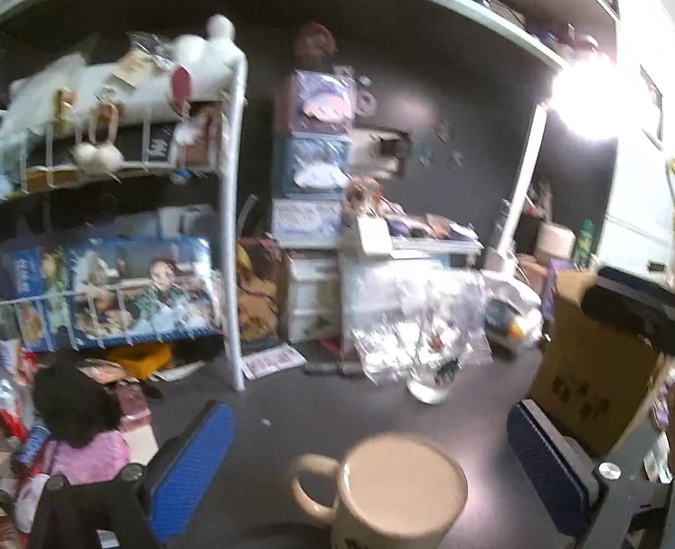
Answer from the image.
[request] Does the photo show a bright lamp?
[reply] Yes.
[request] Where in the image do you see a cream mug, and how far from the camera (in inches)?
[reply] [391, 508], 5.5 inches
